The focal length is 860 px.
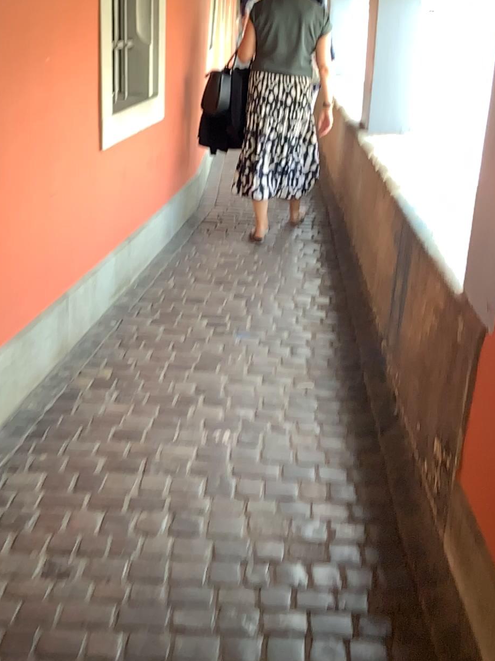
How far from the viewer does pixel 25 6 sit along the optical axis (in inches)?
106

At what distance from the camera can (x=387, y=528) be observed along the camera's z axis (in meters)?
2.46

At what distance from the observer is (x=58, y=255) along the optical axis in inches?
130

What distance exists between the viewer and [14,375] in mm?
2995

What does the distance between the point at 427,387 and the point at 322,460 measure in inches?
16.9

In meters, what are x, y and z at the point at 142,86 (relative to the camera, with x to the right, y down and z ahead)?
(-0.52, -1.21, 4.18)

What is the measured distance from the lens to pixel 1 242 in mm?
2758

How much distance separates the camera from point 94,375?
130 inches

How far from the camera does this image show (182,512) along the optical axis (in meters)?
2.50

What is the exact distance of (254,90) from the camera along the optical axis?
189 inches

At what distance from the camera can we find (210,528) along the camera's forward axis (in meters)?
2.43

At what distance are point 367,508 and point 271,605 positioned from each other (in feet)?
1.70

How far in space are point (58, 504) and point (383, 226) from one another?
1966 mm

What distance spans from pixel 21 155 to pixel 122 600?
4.85 ft

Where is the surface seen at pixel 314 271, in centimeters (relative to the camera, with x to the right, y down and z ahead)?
(37, -32, 463)

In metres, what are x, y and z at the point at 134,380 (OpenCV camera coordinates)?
(-0.43, 0.19, 3.30)
